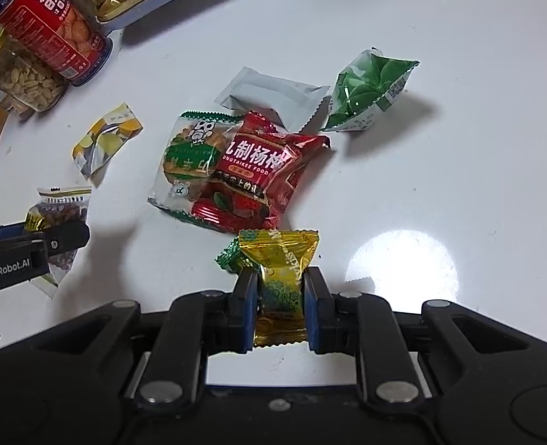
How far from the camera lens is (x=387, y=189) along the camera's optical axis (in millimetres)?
222

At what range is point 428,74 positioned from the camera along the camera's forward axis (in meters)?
0.232

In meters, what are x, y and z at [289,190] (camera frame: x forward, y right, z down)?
(0.242, 0.010, -0.019)

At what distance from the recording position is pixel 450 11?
239 mm

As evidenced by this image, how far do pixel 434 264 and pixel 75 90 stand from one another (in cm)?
44.4

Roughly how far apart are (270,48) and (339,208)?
0.507 feet

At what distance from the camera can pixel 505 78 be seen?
20.7 centimetres

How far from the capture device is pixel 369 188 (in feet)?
0.744

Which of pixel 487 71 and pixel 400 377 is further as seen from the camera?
pixel 487 71

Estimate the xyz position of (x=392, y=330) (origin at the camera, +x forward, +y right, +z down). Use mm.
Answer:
(80, 25, 23)

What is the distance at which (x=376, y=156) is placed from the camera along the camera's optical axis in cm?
23.1

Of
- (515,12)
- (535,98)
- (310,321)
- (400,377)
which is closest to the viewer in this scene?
(400,377)

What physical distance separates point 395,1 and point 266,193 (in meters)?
0.184

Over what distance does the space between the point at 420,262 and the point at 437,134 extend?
7.7 cm

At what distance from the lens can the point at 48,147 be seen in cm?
41.8

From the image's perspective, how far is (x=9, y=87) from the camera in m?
0.395

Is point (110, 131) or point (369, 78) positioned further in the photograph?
point (110, 131)

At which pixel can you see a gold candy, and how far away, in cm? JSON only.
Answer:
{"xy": [279, 272], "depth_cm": 13.7}
